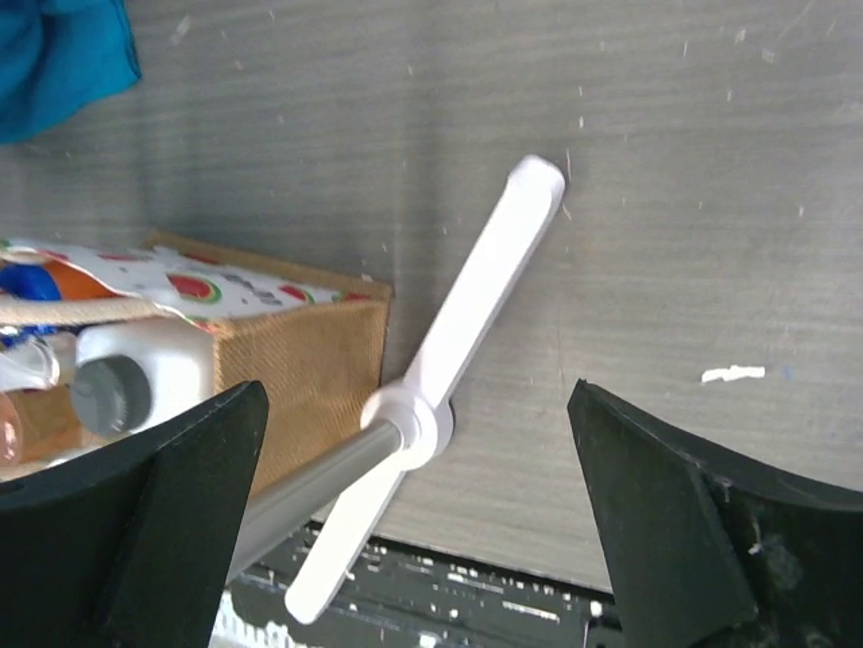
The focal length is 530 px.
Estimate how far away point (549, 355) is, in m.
0.330
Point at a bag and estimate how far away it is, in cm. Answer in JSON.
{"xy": [316, 354], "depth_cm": 30.3}
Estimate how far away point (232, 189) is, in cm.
40.0
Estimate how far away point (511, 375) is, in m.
0.341
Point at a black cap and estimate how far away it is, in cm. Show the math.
Pixel: (112, 397)
Edges: (75, 408), (149, 383)
Size in the image = sqrt((149 - 75)**2 + (408 - 383)**2) = 78 px
Physical size ~ 3.3 cm
Distance from the camera = focal length * physical size / size in the image = 530 * 3.3 / 78 = 22.4 cm
